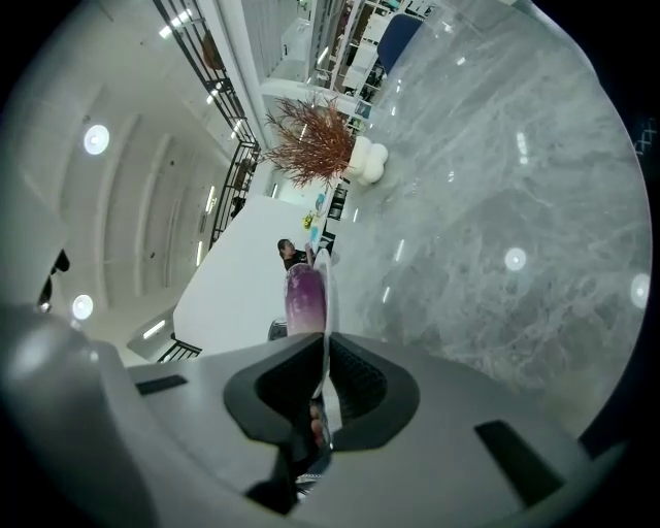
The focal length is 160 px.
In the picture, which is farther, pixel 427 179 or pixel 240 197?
pixel 240 197

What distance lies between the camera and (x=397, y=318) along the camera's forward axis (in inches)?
7.11

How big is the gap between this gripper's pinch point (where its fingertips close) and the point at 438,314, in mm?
113

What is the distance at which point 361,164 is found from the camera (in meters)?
0.305

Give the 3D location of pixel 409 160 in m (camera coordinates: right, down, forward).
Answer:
(0.142, -0.173, 0.224)

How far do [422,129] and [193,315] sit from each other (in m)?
4.854

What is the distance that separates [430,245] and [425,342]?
104mm

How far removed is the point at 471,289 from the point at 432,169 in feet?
0.530

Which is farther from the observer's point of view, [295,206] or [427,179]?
[295,206]

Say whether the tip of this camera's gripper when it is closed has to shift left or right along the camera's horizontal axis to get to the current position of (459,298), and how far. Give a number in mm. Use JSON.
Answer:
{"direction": "right", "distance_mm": 120}

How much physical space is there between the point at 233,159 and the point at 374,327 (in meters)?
6.131

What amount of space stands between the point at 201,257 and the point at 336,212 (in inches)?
300.15

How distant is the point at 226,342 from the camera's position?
128.51 inches

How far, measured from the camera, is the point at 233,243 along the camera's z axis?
3.001 meters

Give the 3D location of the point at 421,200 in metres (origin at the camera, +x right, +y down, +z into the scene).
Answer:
(0.126, -0.081, 0.185)

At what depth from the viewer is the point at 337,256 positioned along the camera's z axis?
1.812ft

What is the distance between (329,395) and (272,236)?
3111 mm

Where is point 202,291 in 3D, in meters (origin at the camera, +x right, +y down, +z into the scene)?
(-2.934, 0.728, 3.046)

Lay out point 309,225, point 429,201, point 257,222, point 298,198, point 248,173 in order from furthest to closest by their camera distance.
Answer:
point 298,198 > point 248,173 > point 257,222 > point 309,225 > point 429,201

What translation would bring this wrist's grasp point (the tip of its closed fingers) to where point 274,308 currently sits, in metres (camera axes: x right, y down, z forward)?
(-1.165, 1.022, 3.160)

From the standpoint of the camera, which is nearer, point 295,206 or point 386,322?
point 386,322

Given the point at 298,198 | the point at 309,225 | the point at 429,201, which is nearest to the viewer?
the point at 429,201

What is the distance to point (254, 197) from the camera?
296.3cm

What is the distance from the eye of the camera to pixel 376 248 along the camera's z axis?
284mm

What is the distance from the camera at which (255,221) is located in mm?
3007

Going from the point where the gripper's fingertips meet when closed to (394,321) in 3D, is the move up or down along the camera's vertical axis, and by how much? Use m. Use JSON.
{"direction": "down", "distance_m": 0.026}

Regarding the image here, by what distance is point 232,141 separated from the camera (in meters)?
5.183
